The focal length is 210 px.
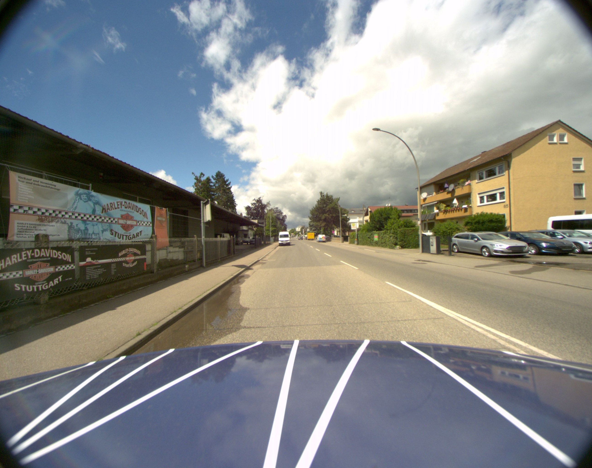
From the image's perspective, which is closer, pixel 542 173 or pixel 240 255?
pixel 240 255

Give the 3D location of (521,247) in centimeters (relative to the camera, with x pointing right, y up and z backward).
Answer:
(1231, -62, -1142)

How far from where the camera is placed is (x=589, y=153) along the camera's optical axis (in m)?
21.0

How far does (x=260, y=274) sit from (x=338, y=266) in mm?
4071

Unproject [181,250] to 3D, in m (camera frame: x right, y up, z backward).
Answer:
(-5.77, -0.69, -10.37)

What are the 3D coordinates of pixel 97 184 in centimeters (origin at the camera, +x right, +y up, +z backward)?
(-1000, 256, -1041)

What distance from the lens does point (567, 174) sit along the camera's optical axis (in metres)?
20.8

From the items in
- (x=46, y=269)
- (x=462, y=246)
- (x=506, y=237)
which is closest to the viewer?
(x=46, y=269)

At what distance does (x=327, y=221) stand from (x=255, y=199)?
37.7 m

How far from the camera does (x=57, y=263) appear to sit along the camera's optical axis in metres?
3.98

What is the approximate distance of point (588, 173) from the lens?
20.9m

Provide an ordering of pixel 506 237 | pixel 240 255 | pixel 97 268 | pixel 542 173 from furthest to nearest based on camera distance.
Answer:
1. pixel 542 173
2. pixel 240 255
3. pixel 506 237
4. pixel 97 268

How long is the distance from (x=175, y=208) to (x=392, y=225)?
19656 millimetres

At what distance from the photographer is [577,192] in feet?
69.3

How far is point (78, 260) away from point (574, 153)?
1475 inches

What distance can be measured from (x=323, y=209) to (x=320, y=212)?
85.7 inches

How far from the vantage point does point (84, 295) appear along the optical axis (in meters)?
5.34

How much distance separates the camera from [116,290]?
5.33m

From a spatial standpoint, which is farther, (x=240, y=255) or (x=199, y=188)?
(x=199, y=188)

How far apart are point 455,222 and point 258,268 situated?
2619 centimetres

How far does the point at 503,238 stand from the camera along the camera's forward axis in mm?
12872

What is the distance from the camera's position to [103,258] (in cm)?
495
